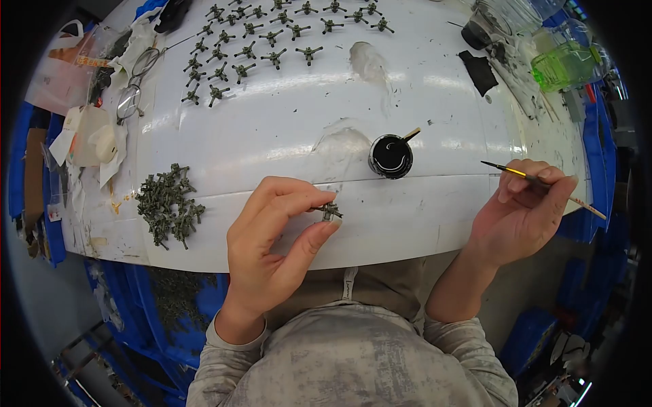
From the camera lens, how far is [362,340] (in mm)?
200

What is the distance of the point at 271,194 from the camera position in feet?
0.461

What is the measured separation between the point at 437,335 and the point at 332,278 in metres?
0.216

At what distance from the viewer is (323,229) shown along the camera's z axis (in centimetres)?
14.7

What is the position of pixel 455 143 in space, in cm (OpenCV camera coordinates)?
(14.7, -7.2, 19.7)

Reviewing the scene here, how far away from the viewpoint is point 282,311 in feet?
1.099

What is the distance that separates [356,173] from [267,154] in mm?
89

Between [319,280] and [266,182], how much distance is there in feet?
0.912

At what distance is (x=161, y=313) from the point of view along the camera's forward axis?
51.6cm

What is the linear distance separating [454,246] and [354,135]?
171mm

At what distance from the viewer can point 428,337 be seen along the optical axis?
0.873 feet

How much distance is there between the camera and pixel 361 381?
158mm

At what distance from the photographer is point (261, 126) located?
0.192 meters

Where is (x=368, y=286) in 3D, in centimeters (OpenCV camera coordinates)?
(7.7, 14.6, 35.5)

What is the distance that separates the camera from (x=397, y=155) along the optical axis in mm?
167

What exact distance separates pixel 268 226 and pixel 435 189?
17.5cm

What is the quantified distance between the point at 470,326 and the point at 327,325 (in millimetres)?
218

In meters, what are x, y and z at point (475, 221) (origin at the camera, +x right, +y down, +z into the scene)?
(0.150, 0.015, 0.170)
